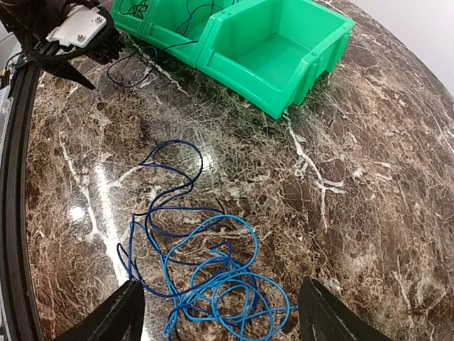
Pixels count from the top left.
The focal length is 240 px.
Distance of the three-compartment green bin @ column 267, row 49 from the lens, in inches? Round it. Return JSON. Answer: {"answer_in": 13}
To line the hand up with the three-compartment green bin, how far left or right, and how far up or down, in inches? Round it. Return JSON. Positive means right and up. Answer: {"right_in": 3, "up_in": 4}
